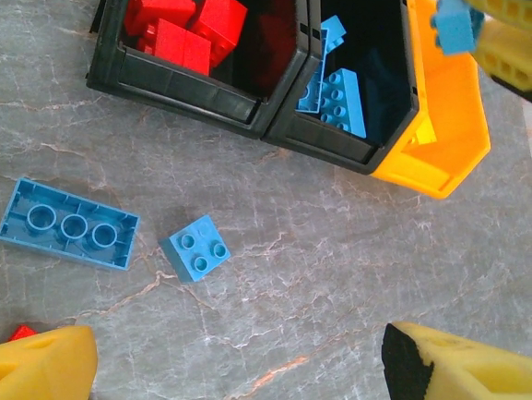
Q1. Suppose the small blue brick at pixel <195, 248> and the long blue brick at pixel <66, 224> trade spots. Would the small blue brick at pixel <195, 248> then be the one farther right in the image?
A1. no

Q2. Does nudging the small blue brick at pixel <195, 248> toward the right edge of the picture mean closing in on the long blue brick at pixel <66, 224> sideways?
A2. no

